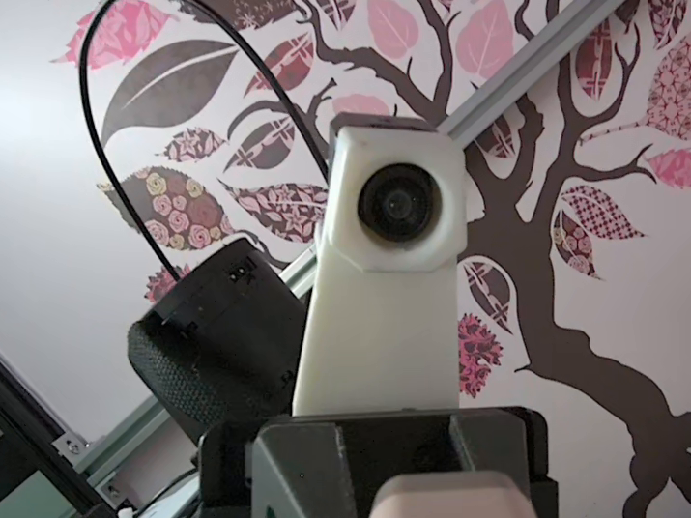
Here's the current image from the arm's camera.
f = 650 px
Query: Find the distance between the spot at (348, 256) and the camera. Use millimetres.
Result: Roughly 172 mm.
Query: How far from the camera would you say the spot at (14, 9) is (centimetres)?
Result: Maybe 68.0 cm.
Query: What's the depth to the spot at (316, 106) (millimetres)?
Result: 646 mm from the camera.
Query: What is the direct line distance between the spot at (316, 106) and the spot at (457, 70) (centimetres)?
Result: They're about 13.7 cm apart.
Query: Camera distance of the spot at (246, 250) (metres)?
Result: Looks like 0.267 m.
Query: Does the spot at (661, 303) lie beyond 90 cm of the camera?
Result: No
